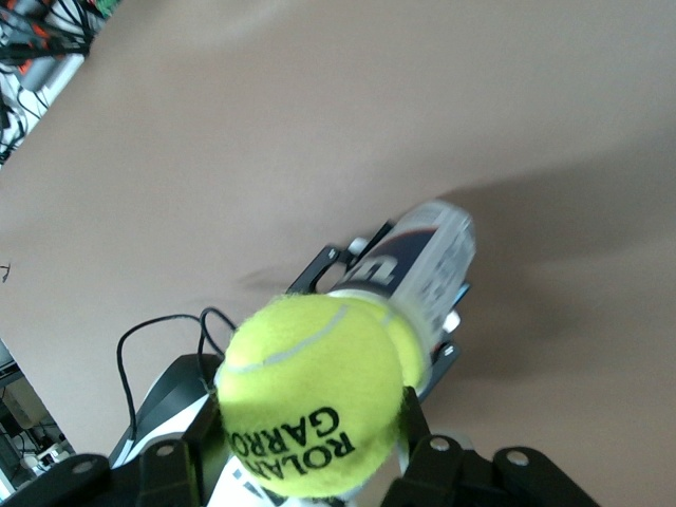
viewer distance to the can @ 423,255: 28.3 centimetres
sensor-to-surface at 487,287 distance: 39.5 centimetres
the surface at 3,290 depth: 94.2 centimetres
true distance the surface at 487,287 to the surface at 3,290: 107.7 centimetres
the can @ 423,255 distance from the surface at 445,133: 13.9 centimetres
